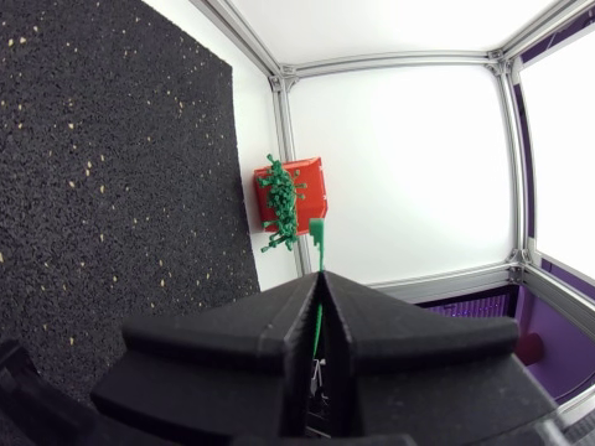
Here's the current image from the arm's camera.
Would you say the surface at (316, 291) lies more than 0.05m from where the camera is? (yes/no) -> Yes.
